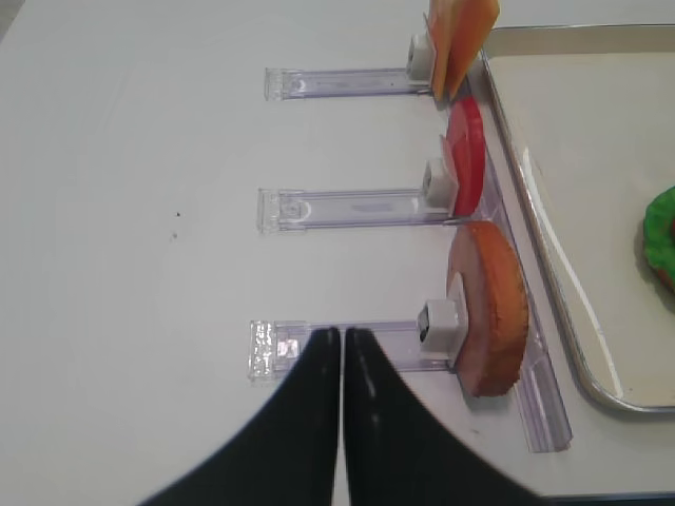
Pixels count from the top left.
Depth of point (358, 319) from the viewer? 35.2 centimetres
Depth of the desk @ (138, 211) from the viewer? 41.8 centimetres
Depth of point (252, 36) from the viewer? 55.2 centimetres
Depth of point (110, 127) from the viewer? 47.7 centimetres
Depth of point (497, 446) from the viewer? 29.6 centimetres
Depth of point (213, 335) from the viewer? 35.1 centimetres
